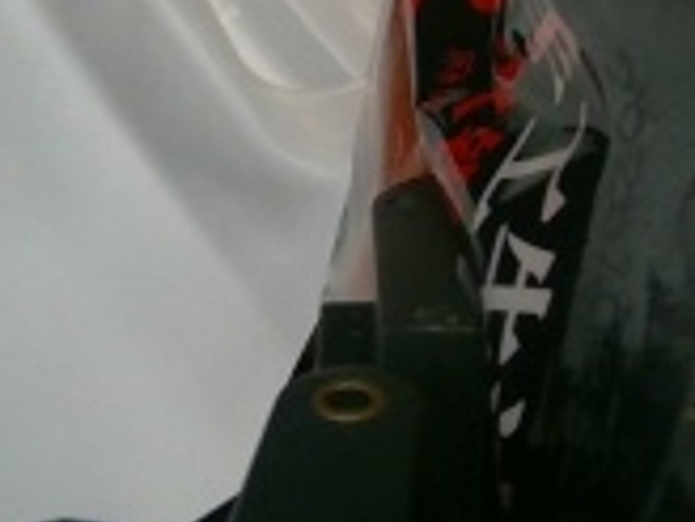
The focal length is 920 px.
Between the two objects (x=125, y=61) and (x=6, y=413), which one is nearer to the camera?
(x=6, y=413)

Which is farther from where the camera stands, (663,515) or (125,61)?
(125,61)

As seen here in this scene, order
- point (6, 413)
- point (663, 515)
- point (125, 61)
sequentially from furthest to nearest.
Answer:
point (125, 61), point (6, 413), point (663, 515)

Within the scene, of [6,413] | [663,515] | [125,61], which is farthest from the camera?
[125,61]

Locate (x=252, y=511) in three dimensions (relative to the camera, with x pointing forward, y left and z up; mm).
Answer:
(62, 6, -16)

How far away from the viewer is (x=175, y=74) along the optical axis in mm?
284

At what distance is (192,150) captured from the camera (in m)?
0.272

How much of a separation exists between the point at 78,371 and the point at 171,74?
0.311ft

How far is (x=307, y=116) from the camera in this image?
22.5cm

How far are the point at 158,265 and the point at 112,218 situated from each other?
0.021m

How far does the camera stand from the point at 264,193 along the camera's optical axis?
0.264m

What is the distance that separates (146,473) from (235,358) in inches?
1.41

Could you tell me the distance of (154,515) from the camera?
0.234 metres

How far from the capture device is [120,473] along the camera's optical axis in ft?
0.782

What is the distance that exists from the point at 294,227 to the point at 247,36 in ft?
0.225

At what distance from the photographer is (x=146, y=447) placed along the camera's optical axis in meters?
0.240

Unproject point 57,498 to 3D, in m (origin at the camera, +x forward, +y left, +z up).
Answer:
(0.238, 0.072, -0.059)

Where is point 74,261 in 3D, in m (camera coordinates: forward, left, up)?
(0.263, 0.077, 0.000)

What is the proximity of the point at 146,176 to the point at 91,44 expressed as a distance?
5.4 centimetres

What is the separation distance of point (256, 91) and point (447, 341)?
0.573 feet

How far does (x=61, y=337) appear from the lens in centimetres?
25.4

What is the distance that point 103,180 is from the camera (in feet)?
0.892
